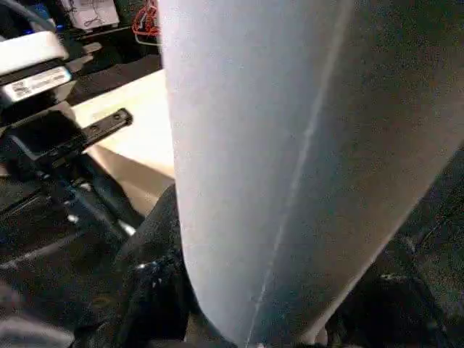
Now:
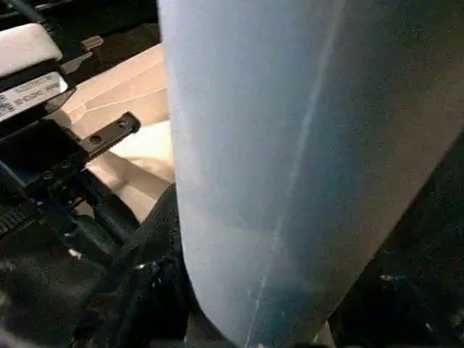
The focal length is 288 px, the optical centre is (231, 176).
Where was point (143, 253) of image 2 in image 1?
on the gripper
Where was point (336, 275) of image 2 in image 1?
on the gripper
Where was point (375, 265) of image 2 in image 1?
on the gripper
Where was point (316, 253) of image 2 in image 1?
on the gripper
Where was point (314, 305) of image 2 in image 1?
on the gripper
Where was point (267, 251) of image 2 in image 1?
moved
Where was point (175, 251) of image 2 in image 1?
on the gripper
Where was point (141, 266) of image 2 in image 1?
on the gripper
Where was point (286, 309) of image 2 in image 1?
on the gripper
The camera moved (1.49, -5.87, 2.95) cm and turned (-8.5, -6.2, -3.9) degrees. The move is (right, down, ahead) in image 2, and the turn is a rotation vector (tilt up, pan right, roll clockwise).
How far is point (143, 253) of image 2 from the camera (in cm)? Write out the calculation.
In image 1: it moves with the camera, so can't triangulate
Depth by eye: about 7.1 cm
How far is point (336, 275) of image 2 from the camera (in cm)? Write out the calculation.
In image 1: it moves with the camera, so can't triangulate
Depth by eye: about 6.1 cm
